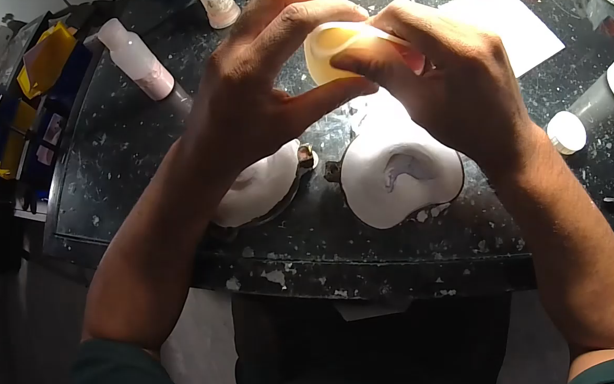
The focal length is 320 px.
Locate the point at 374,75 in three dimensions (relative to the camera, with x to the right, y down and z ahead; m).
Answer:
(0.039, -0.071, 0.183)

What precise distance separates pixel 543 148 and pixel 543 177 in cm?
2.1

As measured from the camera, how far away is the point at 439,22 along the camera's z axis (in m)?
0.148

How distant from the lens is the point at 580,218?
0.167 metres

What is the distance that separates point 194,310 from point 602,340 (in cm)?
114.4

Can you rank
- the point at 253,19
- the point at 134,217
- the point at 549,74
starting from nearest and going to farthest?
the point at 253,19, the point at 134,217, the point at 549,74

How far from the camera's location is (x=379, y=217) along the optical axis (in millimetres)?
255

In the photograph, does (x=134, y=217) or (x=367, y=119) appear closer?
(x=134, y=217)

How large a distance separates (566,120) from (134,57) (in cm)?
46.9

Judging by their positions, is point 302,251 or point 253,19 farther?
point 302,251

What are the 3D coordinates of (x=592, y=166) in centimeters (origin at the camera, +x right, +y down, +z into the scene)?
(30.8, -2.7, 24.7)

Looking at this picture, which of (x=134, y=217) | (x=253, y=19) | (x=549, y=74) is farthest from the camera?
(x=549, y=74)

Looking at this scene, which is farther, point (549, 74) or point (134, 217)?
point (549, 74)

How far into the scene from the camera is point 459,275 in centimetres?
25.6

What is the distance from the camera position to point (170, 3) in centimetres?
41.7

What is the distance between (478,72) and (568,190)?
0.113 metres

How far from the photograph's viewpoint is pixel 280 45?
154 millimetres

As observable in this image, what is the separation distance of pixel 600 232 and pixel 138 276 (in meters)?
0.366

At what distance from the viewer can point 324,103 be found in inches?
7.96

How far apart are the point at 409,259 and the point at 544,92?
0.247 metres

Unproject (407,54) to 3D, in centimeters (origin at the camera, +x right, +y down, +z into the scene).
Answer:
(6.2, -8.8, 18.4)

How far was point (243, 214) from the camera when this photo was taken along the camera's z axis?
0.890 ft

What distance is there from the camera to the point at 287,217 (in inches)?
11.68
